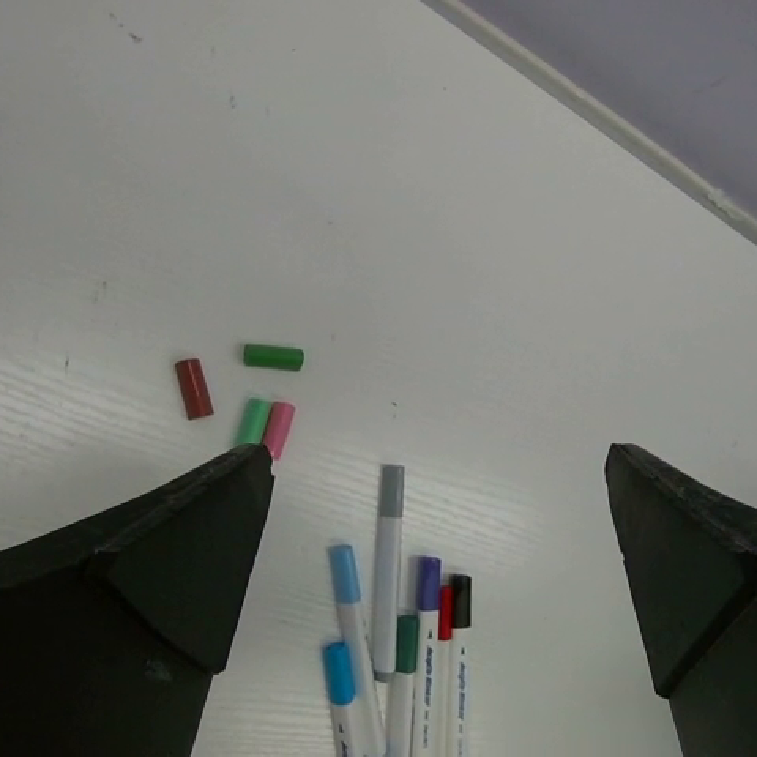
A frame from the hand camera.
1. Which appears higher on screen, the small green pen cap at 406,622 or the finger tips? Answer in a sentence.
In the picture, the finger tips appear higher than the small green pen cap at 406,622.
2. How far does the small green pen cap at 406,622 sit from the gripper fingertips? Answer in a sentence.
Right now, the small green pen cap at 406,622 is 23.8 cm from the gripper tips.
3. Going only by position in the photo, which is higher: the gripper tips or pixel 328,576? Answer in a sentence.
The gripper tips are higher in the photo.
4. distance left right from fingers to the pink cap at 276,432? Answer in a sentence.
The horizontal offset in the image from the tool tip to the pink cap at 276,432 is 9.3 cm to the left.
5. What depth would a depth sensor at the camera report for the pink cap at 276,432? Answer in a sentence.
The pink cap at 276,432 sits 33.0 cm from the camera.
